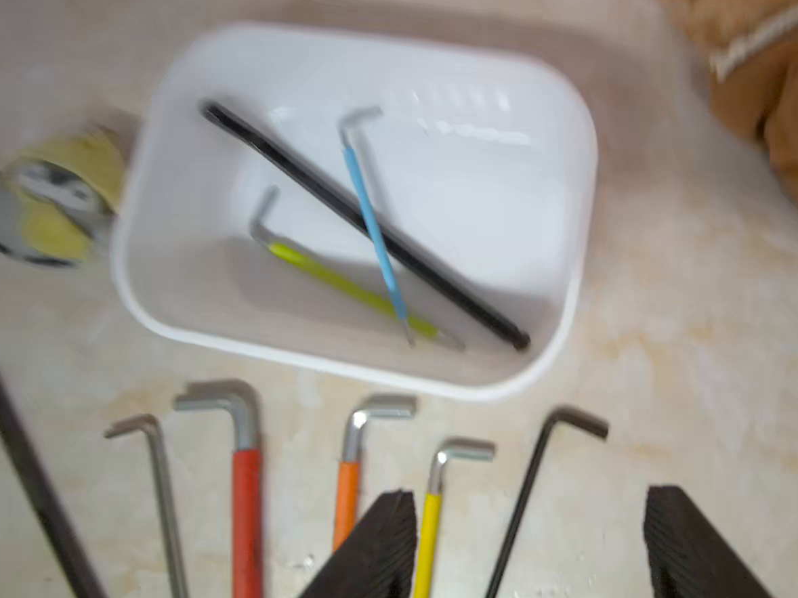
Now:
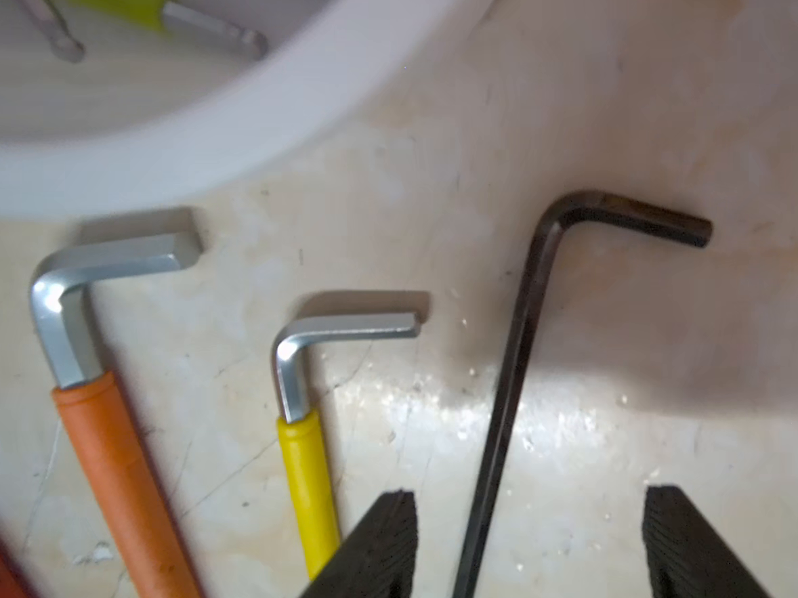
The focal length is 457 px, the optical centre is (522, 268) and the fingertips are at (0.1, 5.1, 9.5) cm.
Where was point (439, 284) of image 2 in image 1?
[502, 440]
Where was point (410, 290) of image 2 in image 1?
[490, 441]
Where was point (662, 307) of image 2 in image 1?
[590, 464]
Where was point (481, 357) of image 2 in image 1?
[515, 477]
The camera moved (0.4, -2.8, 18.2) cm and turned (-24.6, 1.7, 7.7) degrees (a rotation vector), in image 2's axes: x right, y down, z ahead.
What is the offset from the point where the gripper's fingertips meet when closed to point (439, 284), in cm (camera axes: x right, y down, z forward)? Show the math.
Same point in image 1: (502, 440)
Lens distortion: small, but non-square pixels can throw off triangulation
Estimated depth: about 10.9 cm
Right of the camera = (x - centre x) * depth / focal length = (439 - 522) * 10.9 / 457 = -2.0 cm
Down from the camera = (y - centre y) * depth / focal length = (284 - 268) * 10.9 / 457 = 0.4 cm
Offset = (right, down, depth) - fingertips = (-2.0, 0.4, 10.9) - (0.1, 5.1, 9.5) = (-2.1, -4.7, 1.4) cm
If I closed now, would that point be between the fingertips? no
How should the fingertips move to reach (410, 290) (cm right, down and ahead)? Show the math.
Same point in image 1: (490, 441)
Lens distortion: small, but non-square pixels can throw off triangulation
Estimated depth: about 11.0 cm
Right of the camera = (x - centre x) * depth / focal length = (410 - 522) * 11.0 / 457 = -2.7 cm
Down from the camera = (y - centre y) * depth / focal length = (290 - 268) * 11.0 / 457 = 0.5 cm
Offset = (right, down, depth) - fingertips = (-2.7, 0.5, 11.0) - (0.1, 5.1, 9.5) = (-2.8, -4.6, 1.5) cm
If I closed now, would that point be between the fingertips? no
